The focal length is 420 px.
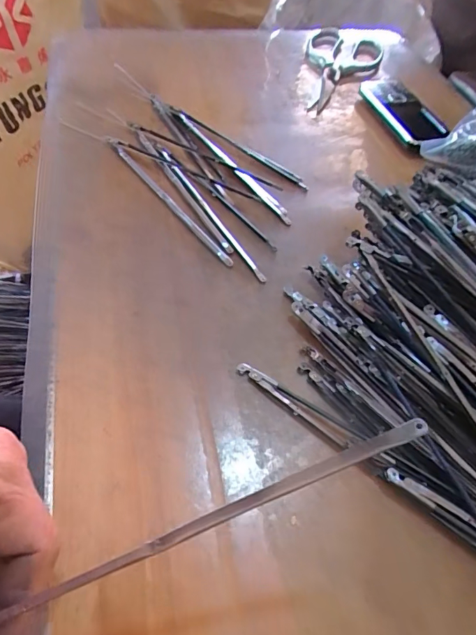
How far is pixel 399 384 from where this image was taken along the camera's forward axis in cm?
25.4

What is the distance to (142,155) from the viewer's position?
0.384 m

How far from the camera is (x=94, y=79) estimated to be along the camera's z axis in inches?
17.91

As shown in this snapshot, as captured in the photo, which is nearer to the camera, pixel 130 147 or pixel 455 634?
pixel 455 634

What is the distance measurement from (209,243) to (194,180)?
0.075 m

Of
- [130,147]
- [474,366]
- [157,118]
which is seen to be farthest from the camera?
[157,118]

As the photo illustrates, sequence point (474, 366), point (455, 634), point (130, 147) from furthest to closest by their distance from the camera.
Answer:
point (130, 147), point (474, 366), point (455, 634)

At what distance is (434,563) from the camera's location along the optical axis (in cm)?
21.2

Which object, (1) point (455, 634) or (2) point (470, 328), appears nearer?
(1) point (455, 634)

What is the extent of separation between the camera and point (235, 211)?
357mm

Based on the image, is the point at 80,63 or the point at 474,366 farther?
the point at 80,63

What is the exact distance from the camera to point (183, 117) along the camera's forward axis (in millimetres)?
419

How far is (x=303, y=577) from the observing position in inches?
8.05

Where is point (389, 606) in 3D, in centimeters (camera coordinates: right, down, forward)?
(7.2, 13.8, 19.9)

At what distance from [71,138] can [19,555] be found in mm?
367

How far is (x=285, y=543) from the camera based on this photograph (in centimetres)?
21.3

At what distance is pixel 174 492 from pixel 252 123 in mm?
373

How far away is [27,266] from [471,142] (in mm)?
941

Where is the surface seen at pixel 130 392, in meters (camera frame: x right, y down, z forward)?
(-0.066, 0.046, 0.255)

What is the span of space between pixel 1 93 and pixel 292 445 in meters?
0.798

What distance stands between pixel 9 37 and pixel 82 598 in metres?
0.844

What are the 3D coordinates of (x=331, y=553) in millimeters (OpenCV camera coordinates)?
(47, 120, 211)

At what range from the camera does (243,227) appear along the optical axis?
0.346 meters
